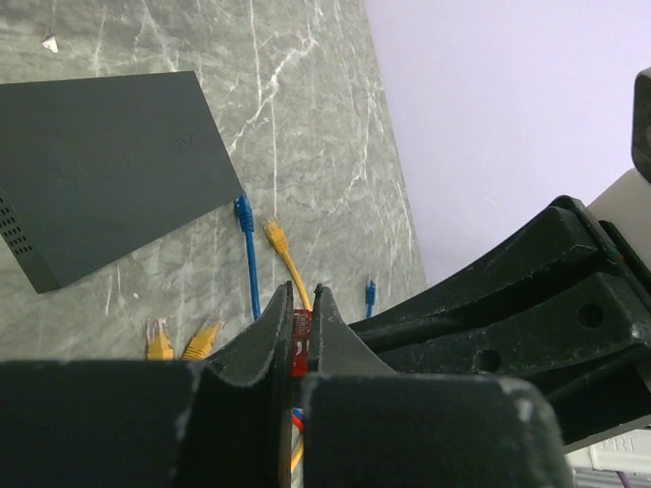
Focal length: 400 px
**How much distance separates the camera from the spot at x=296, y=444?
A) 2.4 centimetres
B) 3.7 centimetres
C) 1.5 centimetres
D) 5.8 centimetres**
D

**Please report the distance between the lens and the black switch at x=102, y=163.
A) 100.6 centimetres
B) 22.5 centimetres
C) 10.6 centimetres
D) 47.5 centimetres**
B

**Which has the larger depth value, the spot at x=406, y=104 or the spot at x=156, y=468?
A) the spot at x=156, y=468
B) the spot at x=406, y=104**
B

